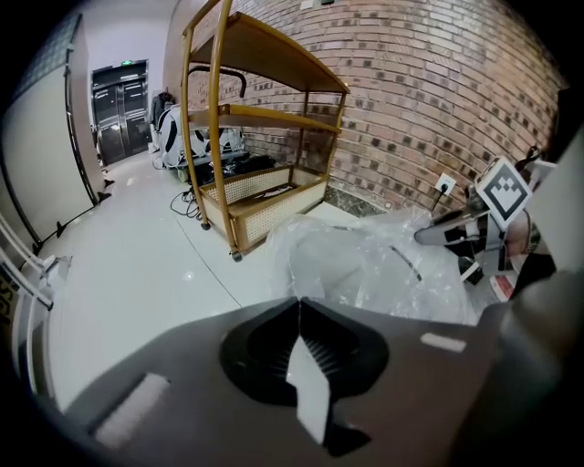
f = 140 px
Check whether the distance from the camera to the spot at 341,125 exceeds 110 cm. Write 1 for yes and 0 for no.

0

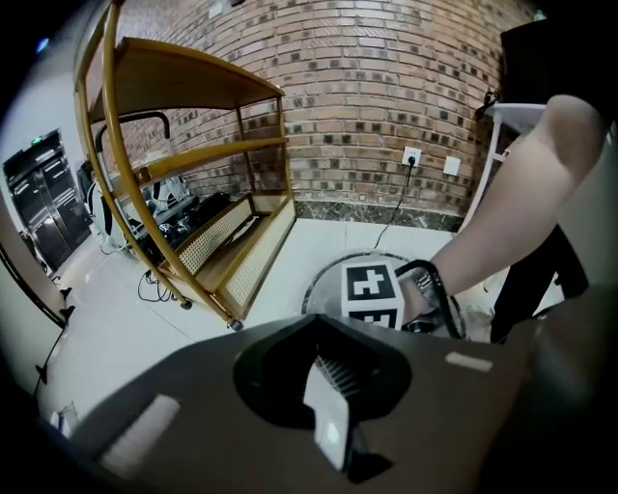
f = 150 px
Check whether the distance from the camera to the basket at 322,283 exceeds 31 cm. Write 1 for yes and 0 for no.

0

